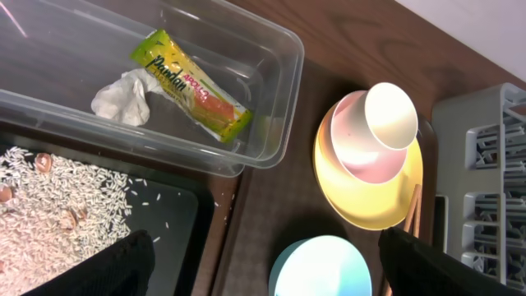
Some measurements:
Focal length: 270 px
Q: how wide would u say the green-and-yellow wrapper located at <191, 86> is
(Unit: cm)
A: My estimate is 4.4 cm.
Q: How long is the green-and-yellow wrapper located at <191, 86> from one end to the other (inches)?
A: I'd say 5.2 in.
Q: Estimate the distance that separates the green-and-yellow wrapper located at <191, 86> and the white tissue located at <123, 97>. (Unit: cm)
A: Around 6.6 cm.
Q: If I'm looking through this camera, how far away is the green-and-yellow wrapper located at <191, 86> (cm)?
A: Looks like 28.3 cm.
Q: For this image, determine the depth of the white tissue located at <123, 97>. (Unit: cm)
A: It's 25.1 cm away.
